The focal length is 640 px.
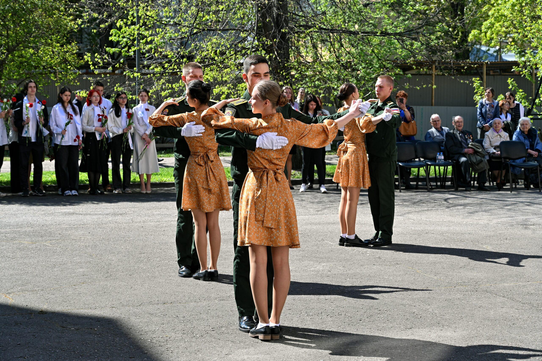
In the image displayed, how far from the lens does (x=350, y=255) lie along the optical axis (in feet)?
24.4

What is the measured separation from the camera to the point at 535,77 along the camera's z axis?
2533 centimetres

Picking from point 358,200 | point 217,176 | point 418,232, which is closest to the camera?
point 217,176

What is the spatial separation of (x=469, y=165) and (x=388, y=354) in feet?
35.3

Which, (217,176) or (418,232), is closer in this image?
(217,176)

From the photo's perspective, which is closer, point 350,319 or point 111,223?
point 350,319

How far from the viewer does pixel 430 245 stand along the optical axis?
314 inches

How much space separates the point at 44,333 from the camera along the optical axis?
15.0 feet

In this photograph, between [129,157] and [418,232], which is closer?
[418,232]

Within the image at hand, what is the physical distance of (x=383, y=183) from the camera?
8.16 metres

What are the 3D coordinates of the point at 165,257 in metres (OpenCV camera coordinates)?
(-1.19, 0.86, 7.21)

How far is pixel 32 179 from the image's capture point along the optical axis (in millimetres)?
14438

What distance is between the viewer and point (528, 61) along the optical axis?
20656 mm

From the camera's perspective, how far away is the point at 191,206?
616 centimetres

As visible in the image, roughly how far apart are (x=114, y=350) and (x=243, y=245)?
111 centimetres

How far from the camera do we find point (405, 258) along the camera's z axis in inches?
285

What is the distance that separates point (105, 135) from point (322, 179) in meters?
4.69

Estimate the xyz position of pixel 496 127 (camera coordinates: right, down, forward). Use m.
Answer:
(5.27, -1.22, 14.91)

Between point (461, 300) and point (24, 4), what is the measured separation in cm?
2309

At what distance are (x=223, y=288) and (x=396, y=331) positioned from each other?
1.84 metres

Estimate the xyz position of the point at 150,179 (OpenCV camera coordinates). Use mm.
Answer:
(-2734, -19, 14547)

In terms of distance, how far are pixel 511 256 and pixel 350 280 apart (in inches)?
88.7

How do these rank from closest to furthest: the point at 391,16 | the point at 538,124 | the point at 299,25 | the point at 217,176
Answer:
the point at 217,176 → the point at 299,25 → the point at 538,124 → the point at 391,16
